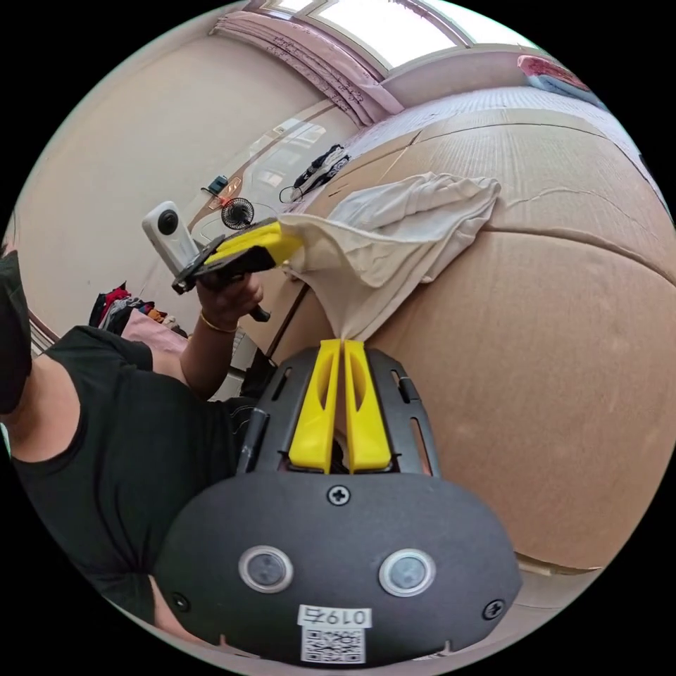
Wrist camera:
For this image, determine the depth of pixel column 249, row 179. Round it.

129 centimeters

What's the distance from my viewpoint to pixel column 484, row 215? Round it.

20 centimeters

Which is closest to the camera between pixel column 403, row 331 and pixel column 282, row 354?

Pixel column 403, row 331

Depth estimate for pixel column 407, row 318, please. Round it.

24 centimeters

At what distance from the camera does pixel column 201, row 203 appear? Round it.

119 centimeters

